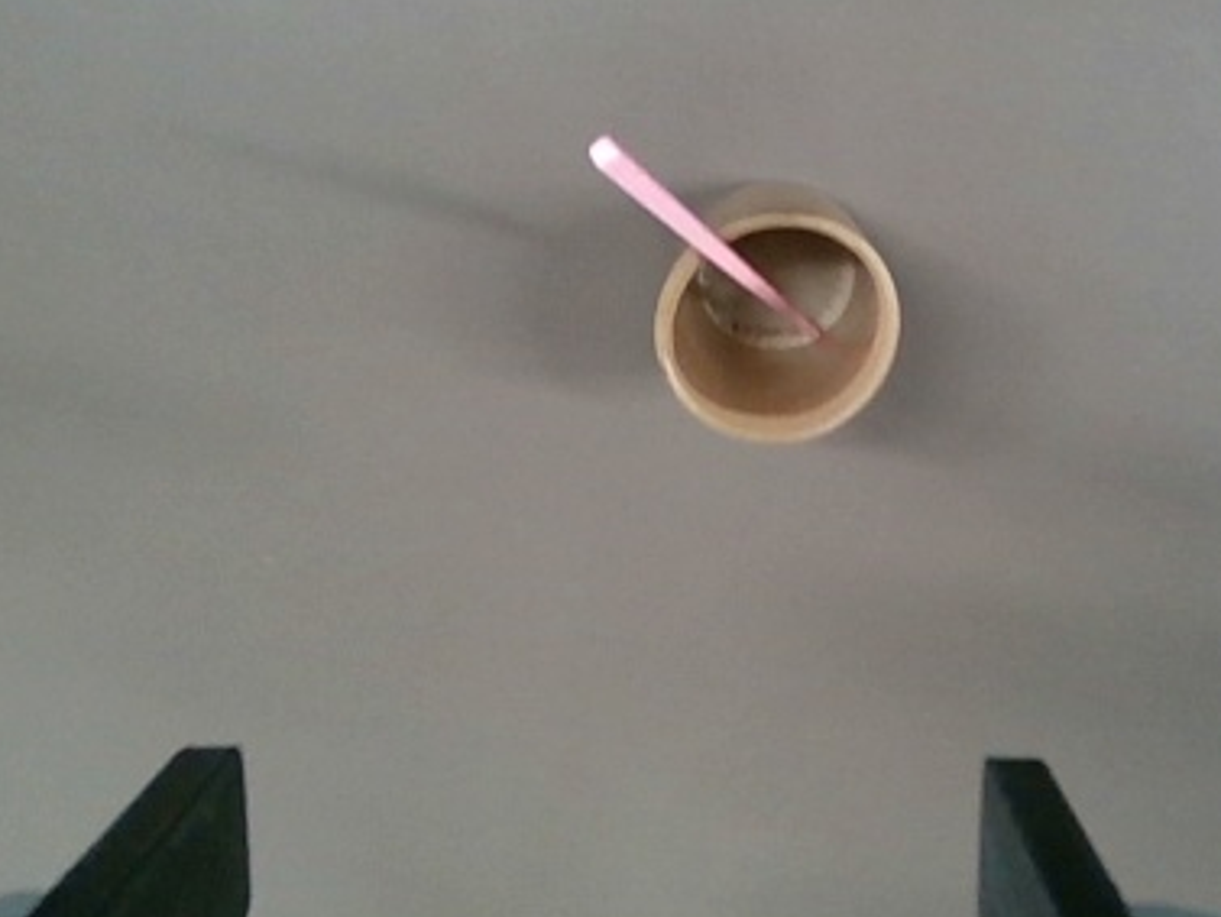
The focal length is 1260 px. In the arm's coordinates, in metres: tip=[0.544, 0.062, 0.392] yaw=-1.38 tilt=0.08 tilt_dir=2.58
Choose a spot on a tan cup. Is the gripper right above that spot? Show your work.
Tan cup: pixel (746, 371)
Where the gripper would land: (717, 327)
Gap right in the picture ≈ 0.013 m
Gap up in the picture ≈ -0.014 m
Picture right, in the arm's axes = (cos(yaw), sin(yaw)) = (cos(-1.38), sin(-1.38)) = (0.190, -0.982)
Picture up, in the arm's axes = (-sin(yaw), cos(yaw)) = (0.982, 0.190)
Move = gap right · picture right + gap up · picture up = 0.013 · (0.190, -0.982) + (-0.014) · (0.982, 0.190) = (-0.011, -0.015) m
Target = tip + move = (0.544, 0.062) + (-0.011, -0.015) = (0.533, 0.047) m
Distance to move = √((-0.011)² + (-0.015)²) = 0.019 m
Lined up (within 0.02 m)? 0.019 < 0.02, so yes
